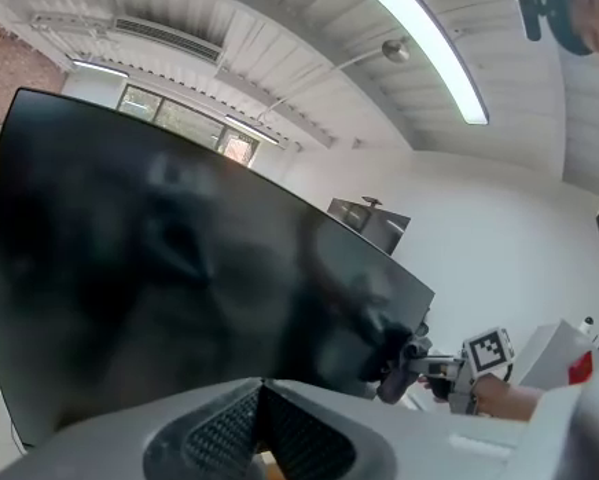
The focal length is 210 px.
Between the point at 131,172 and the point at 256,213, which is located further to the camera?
the point at 256,213

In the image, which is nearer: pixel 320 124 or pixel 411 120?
pixel 411 120

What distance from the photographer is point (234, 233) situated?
0.455ft

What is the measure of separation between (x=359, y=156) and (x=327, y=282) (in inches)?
139.64

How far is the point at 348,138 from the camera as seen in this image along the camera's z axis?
3.601 meters

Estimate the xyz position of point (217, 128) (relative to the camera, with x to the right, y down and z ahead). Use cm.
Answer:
(-178.1, -268.2, 446.6)

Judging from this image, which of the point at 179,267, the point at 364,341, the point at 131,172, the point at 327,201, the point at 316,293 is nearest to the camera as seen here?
the point at 131,172

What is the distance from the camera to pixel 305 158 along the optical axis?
14.913 feet

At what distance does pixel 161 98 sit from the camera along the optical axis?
3.631 meters

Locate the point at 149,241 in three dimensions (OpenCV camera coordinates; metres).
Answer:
(-0.091, -0.002, 0.107)

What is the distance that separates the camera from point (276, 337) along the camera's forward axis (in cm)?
17.4

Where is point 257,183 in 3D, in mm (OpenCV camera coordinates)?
(-28, -40, 145)

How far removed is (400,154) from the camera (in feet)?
8.989

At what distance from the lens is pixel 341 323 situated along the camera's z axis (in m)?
0.223

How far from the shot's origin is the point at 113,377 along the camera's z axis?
0.093 metres

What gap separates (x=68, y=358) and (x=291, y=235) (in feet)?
0.645

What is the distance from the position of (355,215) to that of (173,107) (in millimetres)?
4496

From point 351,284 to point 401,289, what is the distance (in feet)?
0.392

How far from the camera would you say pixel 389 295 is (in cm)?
27.1

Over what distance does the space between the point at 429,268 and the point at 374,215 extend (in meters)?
0.766

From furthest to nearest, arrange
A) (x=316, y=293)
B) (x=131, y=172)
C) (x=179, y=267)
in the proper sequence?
(x=316, y=293)
(x=179, y=267)
(x=131, y=172)

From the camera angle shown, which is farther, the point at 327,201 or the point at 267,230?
the point at 327,201

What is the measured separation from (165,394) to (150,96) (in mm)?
5640
